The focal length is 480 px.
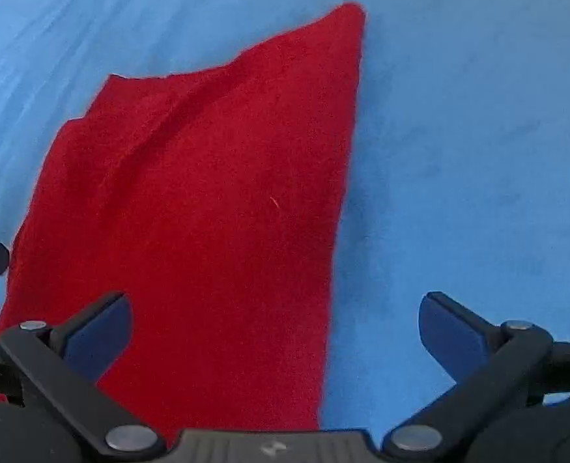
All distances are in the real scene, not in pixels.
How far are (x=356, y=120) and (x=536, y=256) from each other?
0.126 meters

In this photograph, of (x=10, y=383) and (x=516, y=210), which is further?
(x=516, y=210)

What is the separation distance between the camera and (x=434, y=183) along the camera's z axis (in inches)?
9.06

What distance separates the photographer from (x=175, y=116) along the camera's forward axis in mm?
288

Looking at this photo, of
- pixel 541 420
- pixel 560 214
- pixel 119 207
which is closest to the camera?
pixel 541 420

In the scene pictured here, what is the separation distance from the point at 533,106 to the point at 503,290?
0.104 metres

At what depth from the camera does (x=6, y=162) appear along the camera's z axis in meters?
0.412

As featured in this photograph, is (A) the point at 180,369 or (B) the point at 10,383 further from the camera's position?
(A) the point at 180,369

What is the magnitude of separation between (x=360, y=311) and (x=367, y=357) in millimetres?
22

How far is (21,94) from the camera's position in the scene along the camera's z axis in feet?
1.537

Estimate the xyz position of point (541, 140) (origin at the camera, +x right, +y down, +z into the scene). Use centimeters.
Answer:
(13.0, -4.4, 21.7)

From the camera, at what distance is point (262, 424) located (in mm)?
198

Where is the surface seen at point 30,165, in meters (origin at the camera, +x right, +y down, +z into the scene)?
(-0.227, -0.056, 0.387)

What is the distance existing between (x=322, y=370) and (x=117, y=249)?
12.8 cm

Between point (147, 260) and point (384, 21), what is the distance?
0.216 meters

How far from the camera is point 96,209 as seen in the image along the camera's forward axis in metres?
0.281

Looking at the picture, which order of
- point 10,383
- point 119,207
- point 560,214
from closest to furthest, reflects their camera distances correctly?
point 10,383 < point 560,214 < point 119,207

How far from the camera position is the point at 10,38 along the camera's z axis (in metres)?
0.570

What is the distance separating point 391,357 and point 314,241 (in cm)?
6.7

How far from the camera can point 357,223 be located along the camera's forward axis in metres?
0.238

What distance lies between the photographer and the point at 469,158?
0.751ft

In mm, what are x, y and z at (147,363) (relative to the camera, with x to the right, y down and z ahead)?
(-68, 67, 228)
